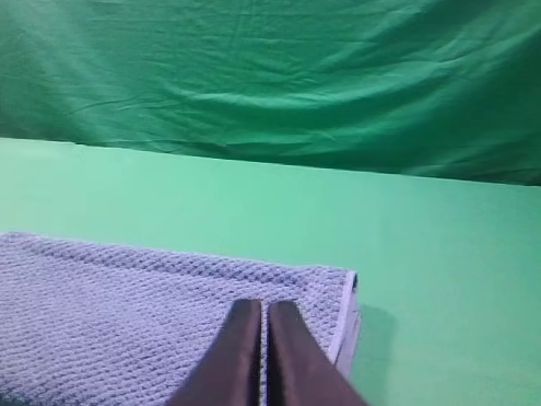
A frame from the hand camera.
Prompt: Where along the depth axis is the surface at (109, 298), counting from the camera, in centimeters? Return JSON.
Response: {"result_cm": 50.1}

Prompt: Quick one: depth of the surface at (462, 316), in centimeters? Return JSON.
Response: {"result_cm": 48.9}

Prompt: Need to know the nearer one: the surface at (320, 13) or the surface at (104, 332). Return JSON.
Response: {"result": "surface at (104, 332)"}

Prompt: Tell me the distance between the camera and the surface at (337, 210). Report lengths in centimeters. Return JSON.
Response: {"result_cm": 66.6}

